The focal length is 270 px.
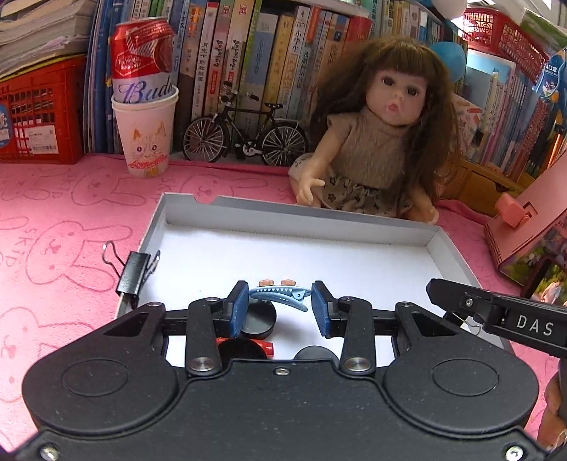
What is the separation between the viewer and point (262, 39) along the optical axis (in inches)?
11.36

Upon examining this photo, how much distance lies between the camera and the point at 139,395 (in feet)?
0.14

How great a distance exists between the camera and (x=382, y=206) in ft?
1.02

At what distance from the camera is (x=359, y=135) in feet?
0.91

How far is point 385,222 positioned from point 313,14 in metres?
0.28

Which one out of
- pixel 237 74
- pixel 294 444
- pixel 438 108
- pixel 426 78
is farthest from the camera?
pixel 237 74

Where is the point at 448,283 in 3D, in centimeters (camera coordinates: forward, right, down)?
(15.3, 11.5, 4.2)

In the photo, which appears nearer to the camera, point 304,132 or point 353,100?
point 353,100

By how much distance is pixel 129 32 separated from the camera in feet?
0.56

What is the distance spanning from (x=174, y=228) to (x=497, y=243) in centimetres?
43.8

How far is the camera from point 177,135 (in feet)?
1.08

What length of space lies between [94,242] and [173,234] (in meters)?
0.08

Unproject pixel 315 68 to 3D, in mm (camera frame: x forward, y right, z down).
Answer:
(308, 45, -207)

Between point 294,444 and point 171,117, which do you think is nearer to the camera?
point 294,444

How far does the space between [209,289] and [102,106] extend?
28.6 centimetres

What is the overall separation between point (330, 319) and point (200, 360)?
0.184 ft

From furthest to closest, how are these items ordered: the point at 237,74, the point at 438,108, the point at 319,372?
1. the point at 237,74
2. the point at 438,108
3. the point at 319,372

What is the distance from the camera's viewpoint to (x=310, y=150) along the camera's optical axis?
347 mm

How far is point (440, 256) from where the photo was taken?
0.27 m

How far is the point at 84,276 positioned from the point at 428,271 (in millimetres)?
333

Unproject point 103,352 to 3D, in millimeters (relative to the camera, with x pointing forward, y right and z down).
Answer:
(55, -49, 36)

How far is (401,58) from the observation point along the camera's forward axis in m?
0.20

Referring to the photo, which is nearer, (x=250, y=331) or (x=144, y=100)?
(x=250, y=331)
